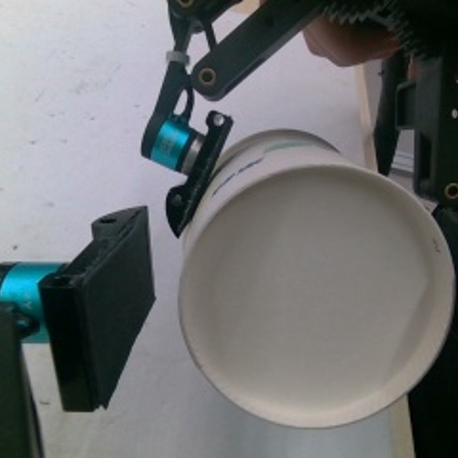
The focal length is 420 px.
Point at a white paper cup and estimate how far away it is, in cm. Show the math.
Location: (317, 277)
Opposite edges: (252, 410), (370, 173)
Size in pixels = √((370 - 252)² + (410 - 173)²) = 265 px
Actual size ≈ 5.0 cm
Distance from the camera = focal length × actual size / size in pixels = 420 × 5.0 / 265 = 7.9 cm
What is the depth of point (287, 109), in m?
0.323
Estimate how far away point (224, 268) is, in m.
0.077
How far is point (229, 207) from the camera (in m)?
0.074
